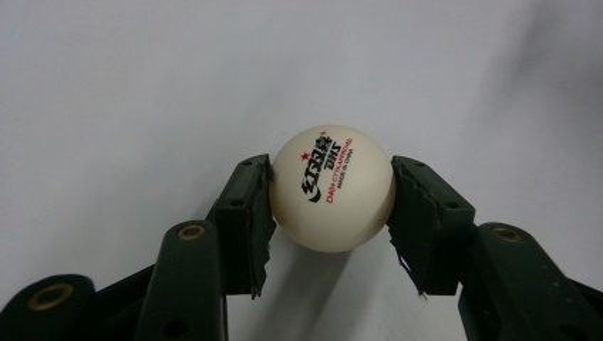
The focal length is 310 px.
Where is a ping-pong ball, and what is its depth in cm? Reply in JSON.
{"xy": [333, 182], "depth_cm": 7.2}
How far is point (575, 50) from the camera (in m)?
0.167
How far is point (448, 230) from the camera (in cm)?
6.6
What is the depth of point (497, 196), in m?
0.134
